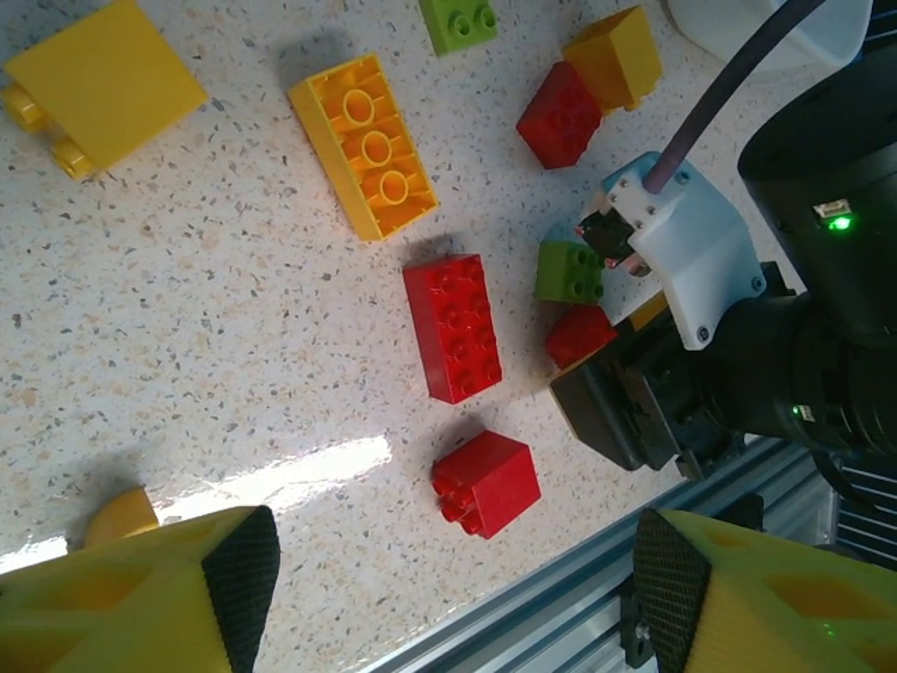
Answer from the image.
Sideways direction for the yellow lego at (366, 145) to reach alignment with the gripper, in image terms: right.
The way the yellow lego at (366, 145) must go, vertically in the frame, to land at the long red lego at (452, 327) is down.
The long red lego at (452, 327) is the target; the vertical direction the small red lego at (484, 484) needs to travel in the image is up.
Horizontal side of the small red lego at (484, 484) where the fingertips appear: left
